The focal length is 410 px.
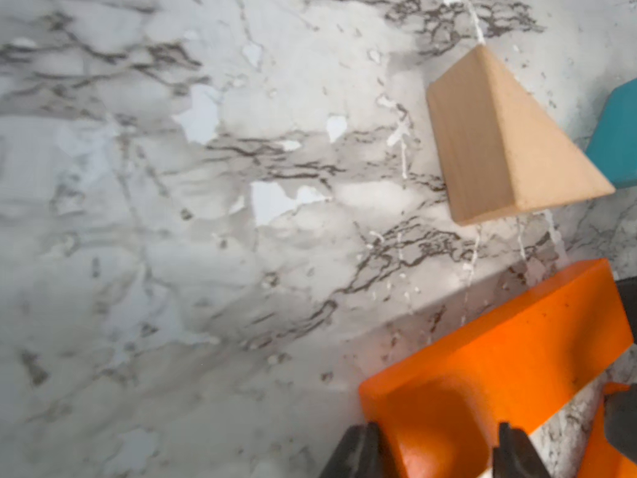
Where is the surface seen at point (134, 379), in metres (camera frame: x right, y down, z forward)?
(-0.033, 0.024, 0.093)

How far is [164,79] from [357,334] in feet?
0.229

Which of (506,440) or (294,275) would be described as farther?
(294,275)

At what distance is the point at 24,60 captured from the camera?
0.094m

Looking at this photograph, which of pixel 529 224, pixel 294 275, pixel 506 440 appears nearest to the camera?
pixel 506 440

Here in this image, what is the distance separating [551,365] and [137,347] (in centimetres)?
9.6

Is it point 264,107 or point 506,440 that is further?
point 264,107

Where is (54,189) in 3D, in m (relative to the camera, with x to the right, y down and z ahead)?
(-0.047, -0.009, 0.093)

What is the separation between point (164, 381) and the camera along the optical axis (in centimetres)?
9.5

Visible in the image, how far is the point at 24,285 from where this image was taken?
0.297 feet

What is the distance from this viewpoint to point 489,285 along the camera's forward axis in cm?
11.9

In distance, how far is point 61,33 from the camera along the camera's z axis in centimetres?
9.6

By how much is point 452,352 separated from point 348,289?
0.096 feet

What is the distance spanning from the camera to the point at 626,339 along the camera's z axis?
0.112 meters

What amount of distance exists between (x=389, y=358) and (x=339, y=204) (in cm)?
3.9

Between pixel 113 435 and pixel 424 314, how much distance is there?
0.069 m

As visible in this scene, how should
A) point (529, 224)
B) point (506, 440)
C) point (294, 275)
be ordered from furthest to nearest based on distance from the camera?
point (529, 224) → point (294, 275) → point (506, 440)

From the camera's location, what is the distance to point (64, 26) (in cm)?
9.6

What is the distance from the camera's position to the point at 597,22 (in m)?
0.151

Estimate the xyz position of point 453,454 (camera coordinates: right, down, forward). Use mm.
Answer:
(30, 45, 91)

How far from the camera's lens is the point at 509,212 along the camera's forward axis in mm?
96

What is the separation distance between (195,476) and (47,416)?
1.08 inches

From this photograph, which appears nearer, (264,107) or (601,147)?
(264,107)
